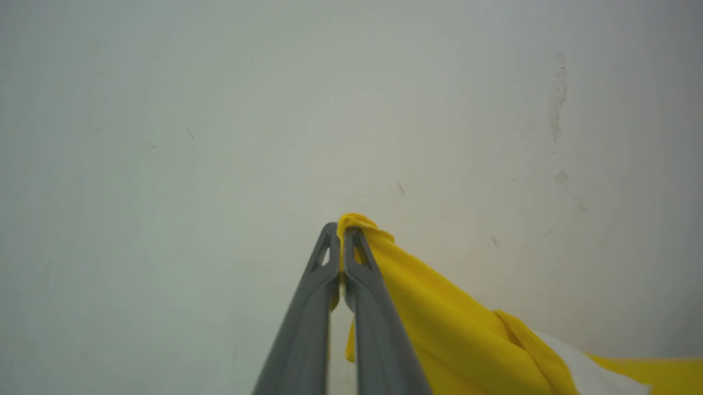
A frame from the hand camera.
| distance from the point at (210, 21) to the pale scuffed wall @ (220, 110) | 8 cm |
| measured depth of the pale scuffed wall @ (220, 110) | 24 cm |
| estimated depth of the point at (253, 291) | 26 cm |
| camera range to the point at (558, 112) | 27 cm |
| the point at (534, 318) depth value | 29 cm |
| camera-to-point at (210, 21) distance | 24 cm |
